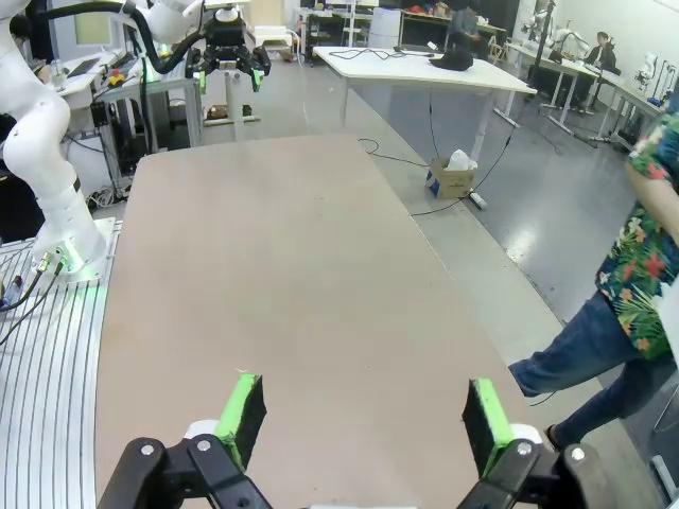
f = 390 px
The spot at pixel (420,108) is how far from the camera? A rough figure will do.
Approx. 328 cm
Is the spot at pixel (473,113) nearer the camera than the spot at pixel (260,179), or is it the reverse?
The spot at pixel (260,179)
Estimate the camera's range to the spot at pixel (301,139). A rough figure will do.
Approx. 100 cm
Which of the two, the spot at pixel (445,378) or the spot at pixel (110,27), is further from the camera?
The spot at pixel (110,27)
